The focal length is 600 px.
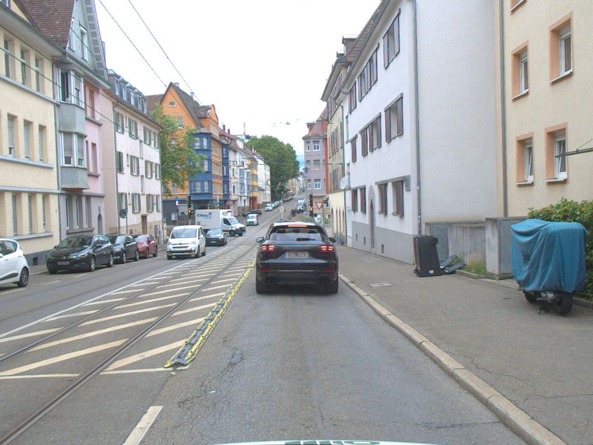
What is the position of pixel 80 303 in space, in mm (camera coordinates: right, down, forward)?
(-4877, 1755, 13594)

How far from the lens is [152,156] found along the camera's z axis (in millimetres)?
55914

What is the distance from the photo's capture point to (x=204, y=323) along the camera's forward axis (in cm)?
990

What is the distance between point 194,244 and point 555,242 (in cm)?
2666

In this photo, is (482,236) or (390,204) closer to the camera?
(482,236)

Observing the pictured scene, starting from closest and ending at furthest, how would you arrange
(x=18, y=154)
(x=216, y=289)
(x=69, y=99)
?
(x=216, y=289), (x=18, y=154), (x=69, y=99)

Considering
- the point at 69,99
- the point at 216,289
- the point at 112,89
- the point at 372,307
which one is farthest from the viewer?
the point at 112,89

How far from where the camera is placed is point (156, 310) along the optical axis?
12.0 m

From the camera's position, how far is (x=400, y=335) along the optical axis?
8779mm

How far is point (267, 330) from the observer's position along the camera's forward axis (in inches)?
365

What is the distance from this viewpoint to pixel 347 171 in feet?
135

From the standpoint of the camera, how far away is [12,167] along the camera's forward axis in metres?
26.5

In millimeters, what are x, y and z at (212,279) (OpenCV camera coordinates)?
(-2685, 1732, 19066)

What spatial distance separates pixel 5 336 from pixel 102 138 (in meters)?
35.9

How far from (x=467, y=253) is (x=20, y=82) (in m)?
21.8

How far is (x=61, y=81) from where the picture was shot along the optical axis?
32.7 meters

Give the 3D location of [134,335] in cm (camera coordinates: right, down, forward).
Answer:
(-250, 166, 928)

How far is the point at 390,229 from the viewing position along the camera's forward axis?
82.0 feet

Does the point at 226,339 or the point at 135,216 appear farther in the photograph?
the point at 135,216

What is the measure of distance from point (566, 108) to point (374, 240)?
15.3 metres

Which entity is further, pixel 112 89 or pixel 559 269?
pixel 112 89

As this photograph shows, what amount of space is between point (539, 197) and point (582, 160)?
271 centimetres

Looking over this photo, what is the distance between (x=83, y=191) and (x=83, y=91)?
5.59m
